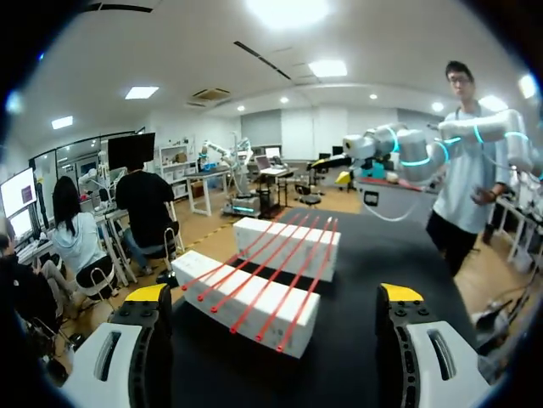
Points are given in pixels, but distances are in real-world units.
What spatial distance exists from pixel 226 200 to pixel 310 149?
3.052 m

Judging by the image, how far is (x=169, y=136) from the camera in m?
3.945

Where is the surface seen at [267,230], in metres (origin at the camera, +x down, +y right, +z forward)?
(0.052, -0.020, 0.450)

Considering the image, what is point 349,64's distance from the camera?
2055 millimetres

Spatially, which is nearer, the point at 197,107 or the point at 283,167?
the point at 283,167

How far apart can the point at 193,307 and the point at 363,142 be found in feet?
2.054

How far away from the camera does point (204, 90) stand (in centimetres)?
305.9

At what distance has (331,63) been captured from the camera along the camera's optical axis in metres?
2.098

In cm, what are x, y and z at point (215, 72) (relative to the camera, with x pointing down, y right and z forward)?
(-240.2, -106.1, 233.8)

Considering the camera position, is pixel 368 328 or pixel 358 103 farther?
pixel 358 103

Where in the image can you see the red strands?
[267, 281]

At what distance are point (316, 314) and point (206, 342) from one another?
0.206 metres

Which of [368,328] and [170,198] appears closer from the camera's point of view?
[368,328]

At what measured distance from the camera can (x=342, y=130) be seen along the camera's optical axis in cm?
448.3

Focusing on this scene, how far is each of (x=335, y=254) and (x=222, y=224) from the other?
8.593ft

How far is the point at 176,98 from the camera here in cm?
308.3

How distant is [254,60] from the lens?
6.918ft

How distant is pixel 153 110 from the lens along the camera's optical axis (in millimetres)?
3277
